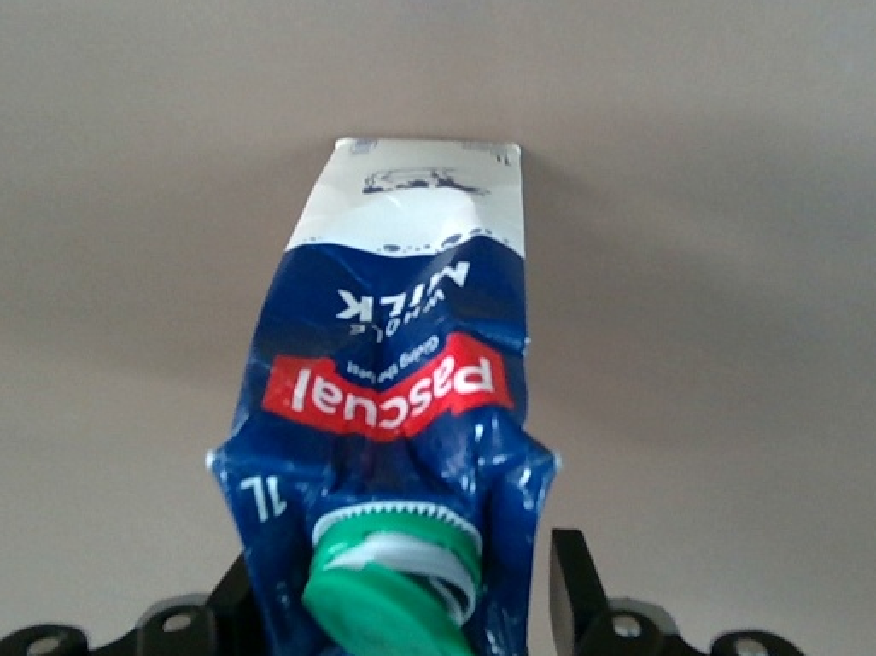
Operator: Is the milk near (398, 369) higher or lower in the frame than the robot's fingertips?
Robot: Higher.
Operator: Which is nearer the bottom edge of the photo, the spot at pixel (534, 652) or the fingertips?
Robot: The spot at pixel (534, 652).
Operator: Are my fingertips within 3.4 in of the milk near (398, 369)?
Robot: Yes.
